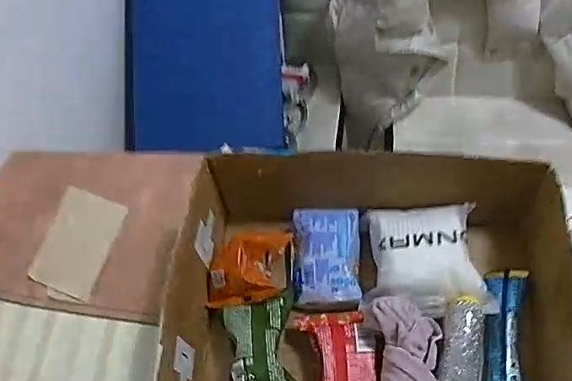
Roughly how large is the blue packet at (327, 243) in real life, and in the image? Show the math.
Physical span ≈ 9.7 cm
Edges: (326, 209), (329, 307)
Apparent span = √((329 - 326)² + (307 - 209)²) = 98 px
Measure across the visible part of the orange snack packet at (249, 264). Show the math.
Physical span ≈ 6.7 cm
Edges: (247, 302), (251, 232)
Apparent span = √((251 - 247)² + (302 - 232)²) = 70 px
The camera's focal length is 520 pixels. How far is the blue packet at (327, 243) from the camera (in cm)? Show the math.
Depth = focal length · physical span / apparent span = 520 · 9.7 / 98 = 51.5 cm
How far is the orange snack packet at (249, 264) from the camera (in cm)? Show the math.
Depth = focal length · physical span / apparent span = 520 · 6.7 / 70 = 49.8 cm
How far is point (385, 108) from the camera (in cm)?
101.2
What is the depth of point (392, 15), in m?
0.84
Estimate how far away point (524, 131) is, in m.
1.00
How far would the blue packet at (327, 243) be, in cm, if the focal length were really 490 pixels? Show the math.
Depth = focal length · physical span / apparent span = 490 · 9.7 / 98 = 48.5 cm
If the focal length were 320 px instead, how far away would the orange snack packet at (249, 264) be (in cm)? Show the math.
Depth = focal length · physical span / apparent span = 320 · 6.7 / 70 = 30.6 cm
